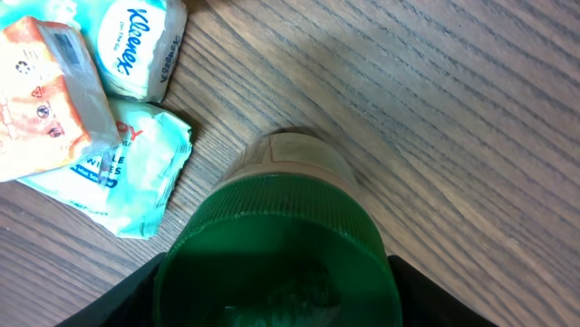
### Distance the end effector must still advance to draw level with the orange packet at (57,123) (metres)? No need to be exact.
I'd say 0.03 m.

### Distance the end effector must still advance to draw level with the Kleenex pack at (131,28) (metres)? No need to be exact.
I'd say 0.07 m.

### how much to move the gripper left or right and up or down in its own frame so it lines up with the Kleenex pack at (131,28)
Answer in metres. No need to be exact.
Aligning the claw with the Kleenex pack at (131,28) in gripper coordinates takes 0.07 m left and 0.07 m up.

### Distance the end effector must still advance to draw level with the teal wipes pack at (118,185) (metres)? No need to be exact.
I'd say 0.06 m.

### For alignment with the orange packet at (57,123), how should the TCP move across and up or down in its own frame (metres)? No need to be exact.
The gripper should go 0.09 m left and 0.04 m up.

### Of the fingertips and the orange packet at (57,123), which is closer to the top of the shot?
The orange packet at (57,123) is closer to the top edge than the fingertips.

